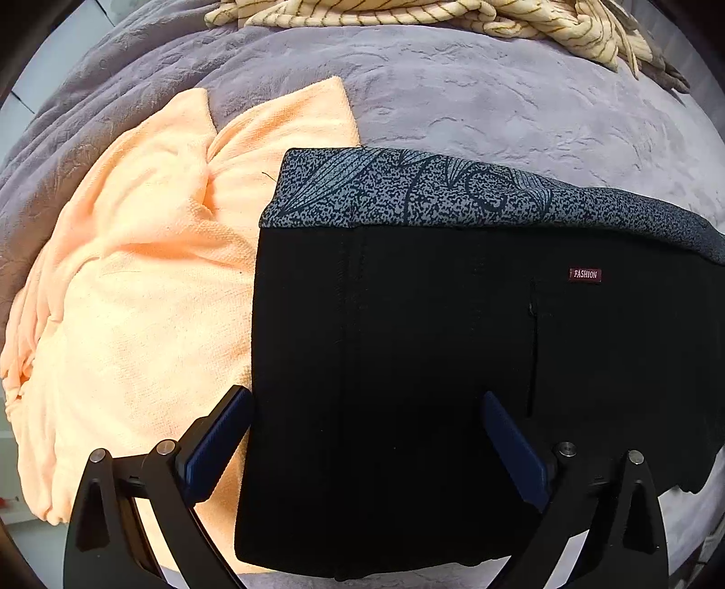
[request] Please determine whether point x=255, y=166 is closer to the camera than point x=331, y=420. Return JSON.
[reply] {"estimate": false}
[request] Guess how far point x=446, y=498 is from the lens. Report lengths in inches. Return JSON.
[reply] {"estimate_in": 4.1}
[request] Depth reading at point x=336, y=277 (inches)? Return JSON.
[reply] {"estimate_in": 4.7}
